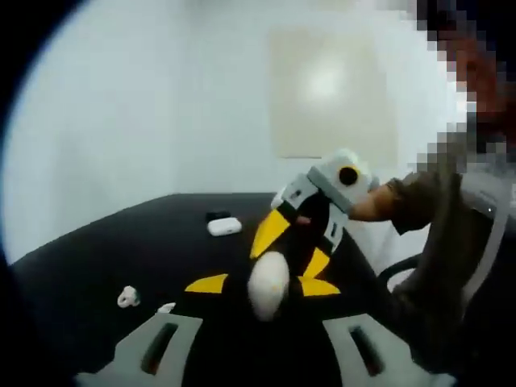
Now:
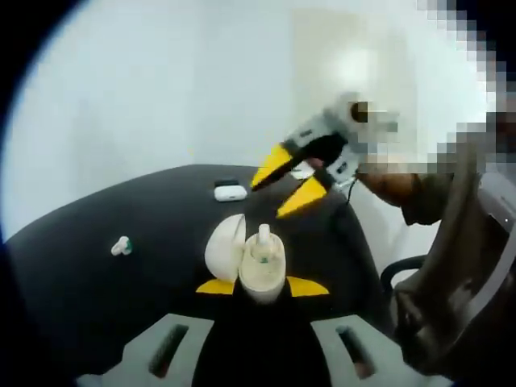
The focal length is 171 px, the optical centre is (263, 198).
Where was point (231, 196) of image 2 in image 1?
[228, 229]
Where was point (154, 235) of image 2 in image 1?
[159, 280]
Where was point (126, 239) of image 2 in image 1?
[132, 289]
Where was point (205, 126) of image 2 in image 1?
[188, 153]
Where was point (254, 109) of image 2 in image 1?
[236, 134]
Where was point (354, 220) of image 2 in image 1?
[352, 242]
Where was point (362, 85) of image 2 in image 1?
[341, 103]
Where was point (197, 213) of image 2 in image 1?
[199, 252]
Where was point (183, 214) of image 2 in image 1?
[184, 255]
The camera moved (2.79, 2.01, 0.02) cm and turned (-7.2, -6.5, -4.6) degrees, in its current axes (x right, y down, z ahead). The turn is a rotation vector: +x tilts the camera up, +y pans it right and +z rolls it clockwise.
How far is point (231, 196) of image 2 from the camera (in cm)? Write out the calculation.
Same point in image 1: (228, 229)
Lens distortion: small
Corrected for the turn = (228, 229) rotated by (7.2, 6.5, 4.6) degrees = (247, 205)
Parallax in x = 247 - 231 = 16 px
Pixels from centre = 247 - 263 = -16 px
Depth = (focal length * move right - pixels from centre * move ahead) / parallax = (171 * 2.79 - (-16) * 0.02) / 16 = (477.09 - (-0.32)) / 16 = 477.41 / 16 = 29.8 cm
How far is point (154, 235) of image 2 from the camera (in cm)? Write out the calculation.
Same point in image 1: (159, 280)
Lens distortion: too large to triangulate
Depth ~ 17.8 cm
